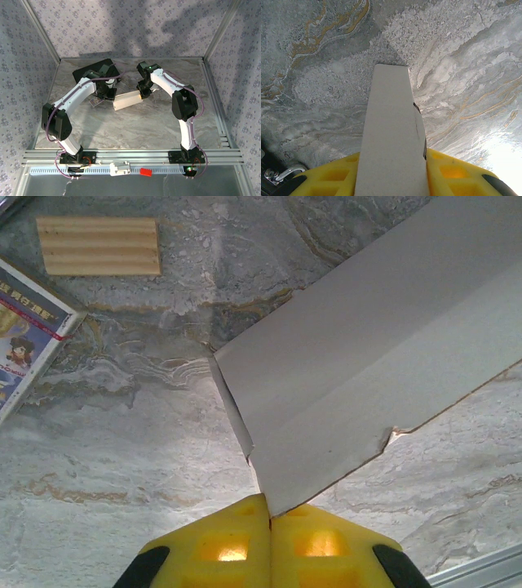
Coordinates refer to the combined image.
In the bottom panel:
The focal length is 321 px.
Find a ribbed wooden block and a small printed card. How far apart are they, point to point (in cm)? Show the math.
Ribbed wooden block: at (98, 246), depth ≈ 17.3 cm
Small printed card: at (28, 326), depth ≈ 17.4 cm
Offset across the image ≈ 5.8 cm
Depth offset = 17.4 - 17.3 = 0.1 cm
Distance = √(offset across the image² + depth offset²) = √(5.8² + 0.1²) = 5.8 cm
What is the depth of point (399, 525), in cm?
29.5
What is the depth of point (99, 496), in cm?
22.9
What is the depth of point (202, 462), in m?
0.237
